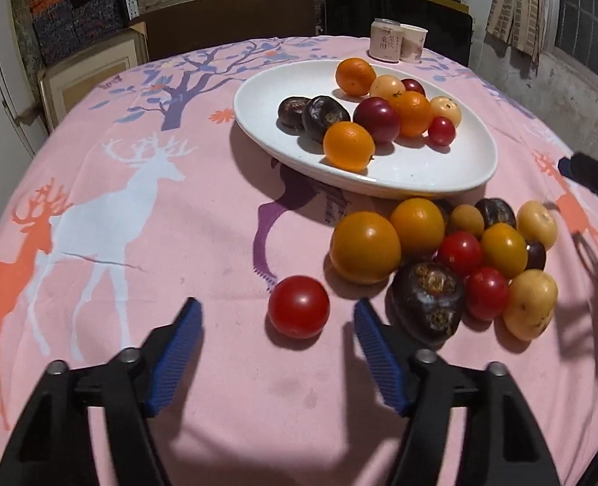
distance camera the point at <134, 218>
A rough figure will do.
17 centimeters
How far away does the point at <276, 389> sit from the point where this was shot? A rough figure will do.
11 centimeters
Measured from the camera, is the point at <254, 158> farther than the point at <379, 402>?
Yes
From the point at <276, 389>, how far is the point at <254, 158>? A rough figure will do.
17 centimeters
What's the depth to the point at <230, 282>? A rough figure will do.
15 centimeters
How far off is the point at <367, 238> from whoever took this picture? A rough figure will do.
13 centimeters
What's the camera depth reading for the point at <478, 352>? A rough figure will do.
12 centimeters
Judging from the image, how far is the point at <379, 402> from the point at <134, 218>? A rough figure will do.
19 centimeters
